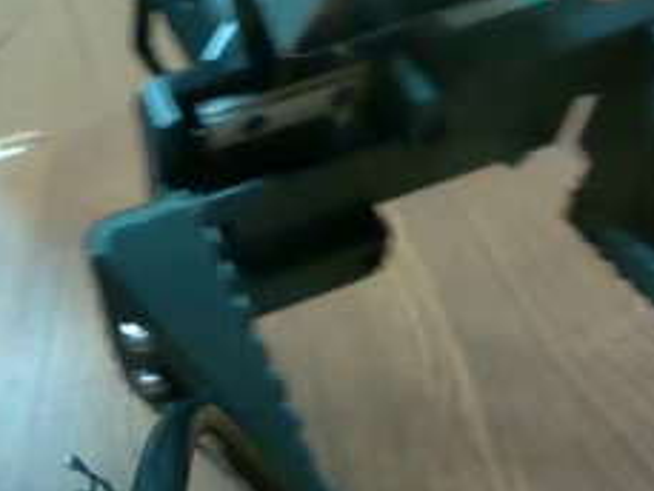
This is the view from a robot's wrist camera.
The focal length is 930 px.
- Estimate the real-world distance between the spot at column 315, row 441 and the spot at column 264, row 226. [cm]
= 28.3
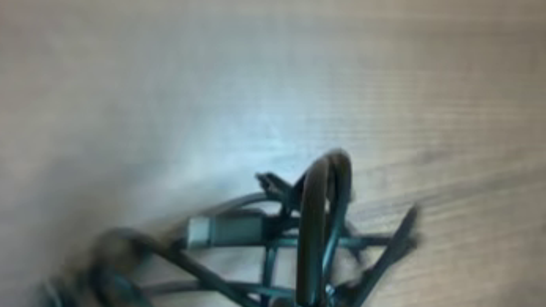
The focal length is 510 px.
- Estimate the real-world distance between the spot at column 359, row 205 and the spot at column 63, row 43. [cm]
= 20.1
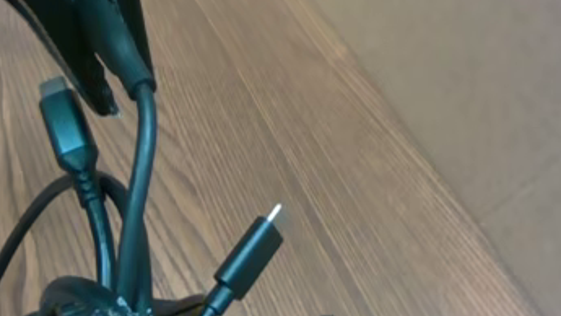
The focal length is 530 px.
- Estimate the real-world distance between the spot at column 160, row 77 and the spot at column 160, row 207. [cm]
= 13.9
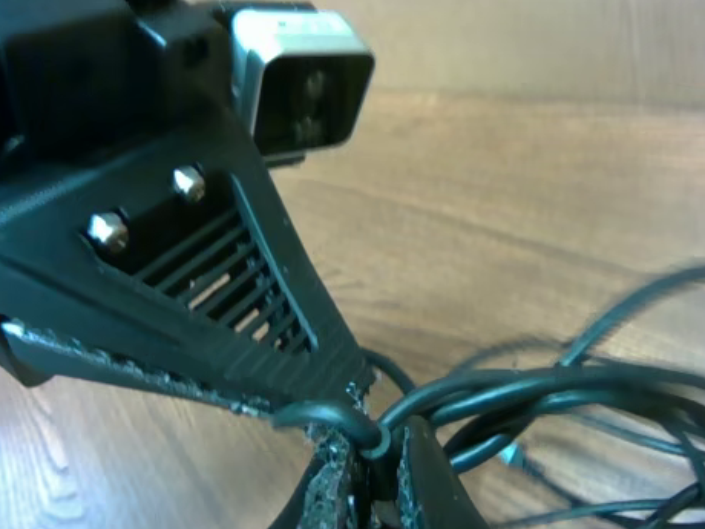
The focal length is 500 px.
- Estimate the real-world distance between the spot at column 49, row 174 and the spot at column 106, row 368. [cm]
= 4.3
